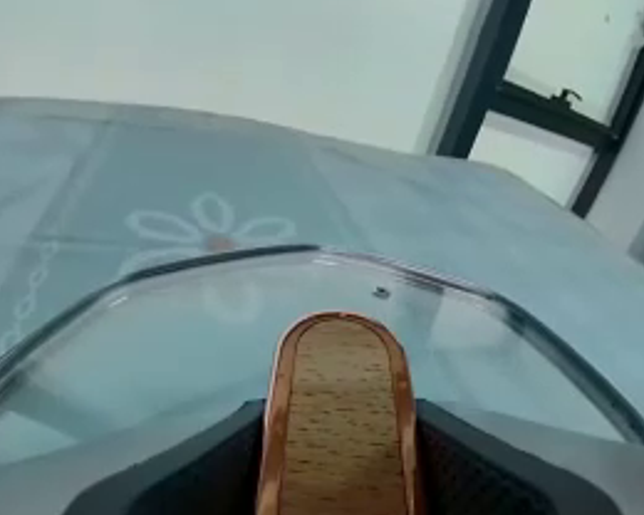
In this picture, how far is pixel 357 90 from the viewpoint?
97.2cm

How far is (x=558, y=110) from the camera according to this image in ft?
3.728

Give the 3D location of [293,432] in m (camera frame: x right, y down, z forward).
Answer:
(-0.007, 0.045, 0.093)

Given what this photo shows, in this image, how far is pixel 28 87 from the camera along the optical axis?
0.714 meters

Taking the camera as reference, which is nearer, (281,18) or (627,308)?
(627,308)

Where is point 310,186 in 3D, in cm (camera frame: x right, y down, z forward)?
(-1.4, -8.4, 43.7)

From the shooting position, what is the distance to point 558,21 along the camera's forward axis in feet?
3.126

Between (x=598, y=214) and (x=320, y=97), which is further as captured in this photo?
(x=598, y=214)

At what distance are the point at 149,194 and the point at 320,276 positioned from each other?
186 mm

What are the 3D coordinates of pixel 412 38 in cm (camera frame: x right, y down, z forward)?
(25.2, -61.0, 91.8)

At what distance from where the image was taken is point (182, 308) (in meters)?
0.198

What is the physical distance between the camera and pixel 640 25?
104.3cm

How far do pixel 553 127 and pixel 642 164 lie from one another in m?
0.499

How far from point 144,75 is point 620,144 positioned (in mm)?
1790

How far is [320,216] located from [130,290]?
0.215m

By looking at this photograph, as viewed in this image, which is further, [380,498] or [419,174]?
[419,174]

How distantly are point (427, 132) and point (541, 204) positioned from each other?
1.820ft

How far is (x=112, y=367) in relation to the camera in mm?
179

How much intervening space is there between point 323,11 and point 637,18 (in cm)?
130.4

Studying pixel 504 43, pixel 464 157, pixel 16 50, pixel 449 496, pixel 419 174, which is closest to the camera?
pixel 449 496

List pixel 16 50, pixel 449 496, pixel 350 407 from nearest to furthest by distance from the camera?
pixel 449 496 → pixel 350 407 → pixel 16 50

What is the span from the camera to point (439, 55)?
3.188ft

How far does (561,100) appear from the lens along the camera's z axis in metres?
1.148
